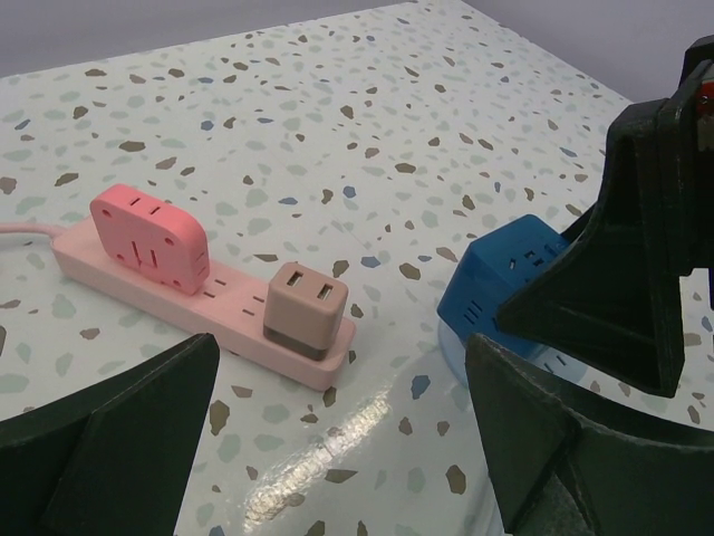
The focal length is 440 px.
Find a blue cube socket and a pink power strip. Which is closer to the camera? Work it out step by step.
Blue cube socket: pixel (497, 265), depth ≈ 22.0 cm
Pink power strip: pixel (227, 307), depth ≈ 26.7 cm
Depths: 22.0 < 26.7
Closer: blue cube socket
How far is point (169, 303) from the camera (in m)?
0.264
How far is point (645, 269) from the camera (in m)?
0.147
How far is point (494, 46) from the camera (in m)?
0.646
